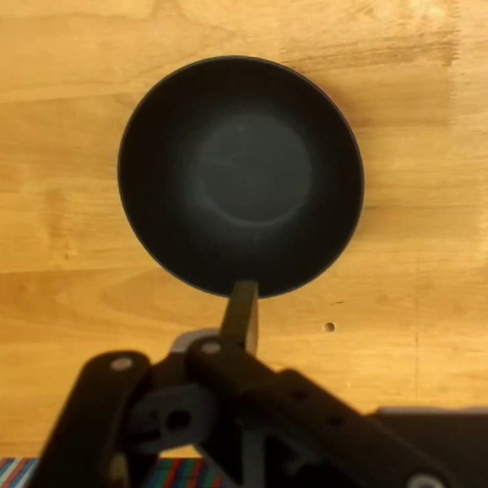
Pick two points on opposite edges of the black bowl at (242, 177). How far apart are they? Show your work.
Real size ≈ 17.8 cm
Edge pixels: (118, 172), (363, 180)
Size in the image = √((363 - 118)² + (180 - 172)²) = 245 px
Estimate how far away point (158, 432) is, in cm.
11.2
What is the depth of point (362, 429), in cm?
8.2
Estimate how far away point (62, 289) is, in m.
0.479
